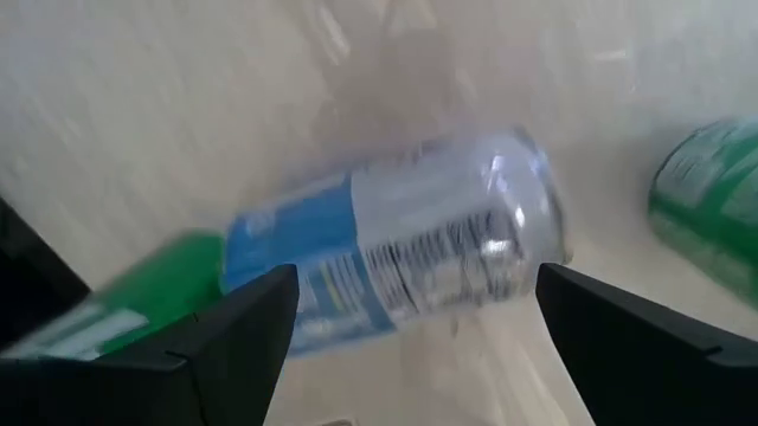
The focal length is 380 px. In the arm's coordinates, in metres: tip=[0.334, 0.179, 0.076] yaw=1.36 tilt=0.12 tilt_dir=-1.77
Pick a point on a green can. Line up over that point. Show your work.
Green can: at (711, 213)
Where the gripper would land: (428, 195)
Offset right in the picture ≈ 0.095 m
Offset up in the picture ≈ 0.012 m (measured parallel to the ground, though from here the point appears below the landing spot)
Picture right, in the arm's axes = (cos(yaw), sin(yaw)) = (cos(1.36), sin(1.36)) = (0.209, 0.978)
Picture up, in the arm's axes = (-sin(yaw), cos(yaw)) = (-0.978, 0.209)
Move = offset right × picture right + offset up × picture up = 0.095 × (0.209, 0.978) + 0.012 × (-0.978, 0.209) = (0.008, 0.095) m
Target = tip + move = (0.334, 0.179) + (0.008, 0.095) = (0.342, 0.274) m
Length of the move = √(0.008² + 0.095²) = 0.095 m
Lined up before the move (within 0.02 m)? 0.095 ≥ 0.02, so no
